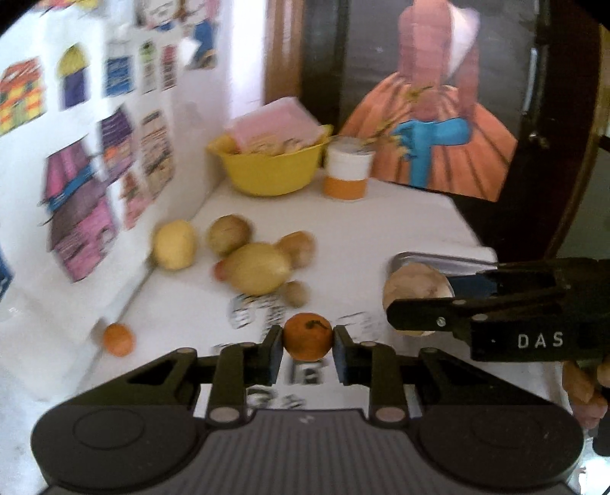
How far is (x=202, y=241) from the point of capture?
374 mm

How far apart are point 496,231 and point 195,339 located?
105.4cm

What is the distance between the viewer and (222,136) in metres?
0.484

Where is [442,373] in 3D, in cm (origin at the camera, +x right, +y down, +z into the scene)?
(4.2, 3.4, 7.5)

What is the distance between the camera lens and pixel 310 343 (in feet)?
0.463

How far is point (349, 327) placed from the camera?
27.6 cm

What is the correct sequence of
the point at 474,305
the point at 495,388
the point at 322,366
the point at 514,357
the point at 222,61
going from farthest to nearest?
the point at 222,61
the point at 322,366
the point at 474,305
the point at 514,357
the point at 495,388

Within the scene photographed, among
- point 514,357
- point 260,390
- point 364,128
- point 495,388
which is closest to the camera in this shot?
point 495,388

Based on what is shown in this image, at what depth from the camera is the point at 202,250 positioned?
0.357 meters

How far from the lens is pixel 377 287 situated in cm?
32.5

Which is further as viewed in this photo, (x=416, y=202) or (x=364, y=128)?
(x=364, y=128)

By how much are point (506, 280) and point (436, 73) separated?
73.4 centimetres

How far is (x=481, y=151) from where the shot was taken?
0.717m

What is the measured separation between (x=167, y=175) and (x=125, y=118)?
116mm

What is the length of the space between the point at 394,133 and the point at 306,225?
508mm

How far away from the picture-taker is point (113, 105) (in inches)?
6.95

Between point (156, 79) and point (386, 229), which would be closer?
point (156, 79)

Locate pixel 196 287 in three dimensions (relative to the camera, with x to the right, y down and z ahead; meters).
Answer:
(-0.124, 0.027, 0.303)

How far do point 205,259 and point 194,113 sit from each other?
233 millimetres

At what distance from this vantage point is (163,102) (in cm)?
27.3

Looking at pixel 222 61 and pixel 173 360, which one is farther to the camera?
pixel 222 61

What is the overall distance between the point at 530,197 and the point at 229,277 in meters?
1.018

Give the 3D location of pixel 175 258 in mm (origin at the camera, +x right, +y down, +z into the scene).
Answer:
(-151, -6, 300)
